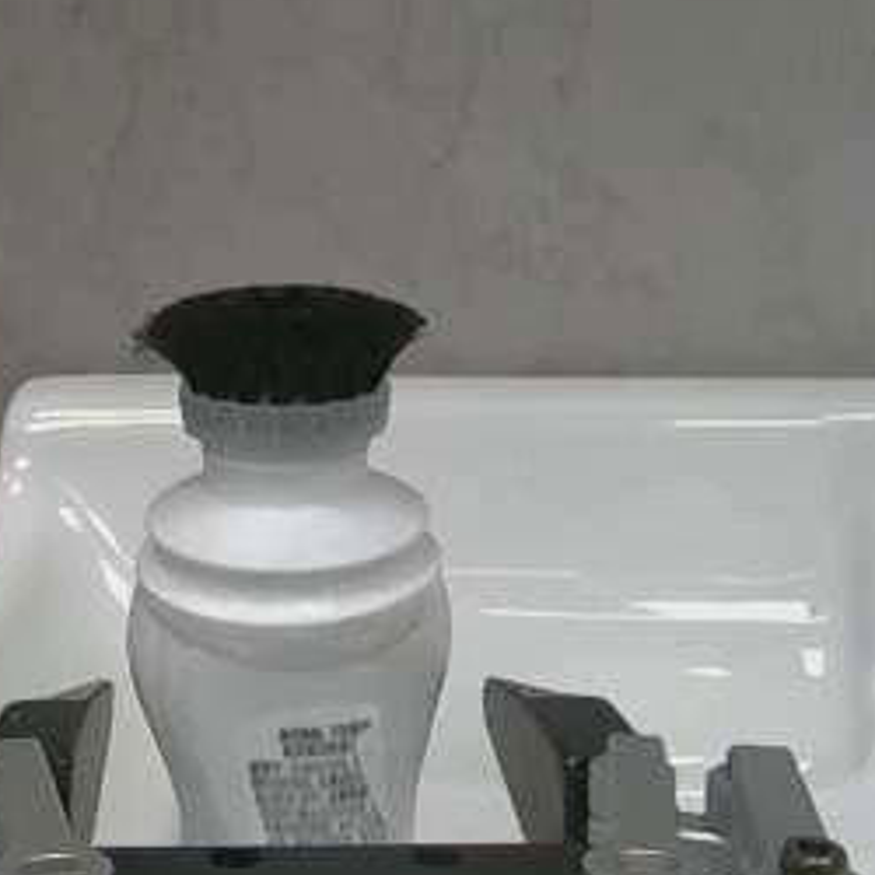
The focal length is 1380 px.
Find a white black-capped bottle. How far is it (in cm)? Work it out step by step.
Position in the image: (285, 628)
Edge pixels: (138, 565), (439, 565)
Span in pixels = 439 − 138 = 301 px
Actual span ≈ 3.7 cm
Depth = focal length × actual span ÷ span in pixels = 1380 × 3.7 ÷ 301 = 17.0 cm
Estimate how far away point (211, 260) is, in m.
0.360
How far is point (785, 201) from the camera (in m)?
0.337
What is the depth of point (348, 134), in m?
0.342
